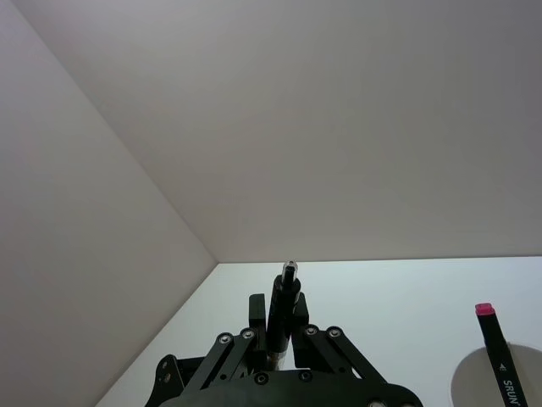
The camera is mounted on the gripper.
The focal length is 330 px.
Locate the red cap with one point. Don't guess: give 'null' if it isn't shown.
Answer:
[484, 309]
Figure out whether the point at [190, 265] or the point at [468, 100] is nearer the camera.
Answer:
point at [468, 100]
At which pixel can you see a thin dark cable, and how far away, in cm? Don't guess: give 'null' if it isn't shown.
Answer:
null
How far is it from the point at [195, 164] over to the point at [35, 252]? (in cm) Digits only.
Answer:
37.6
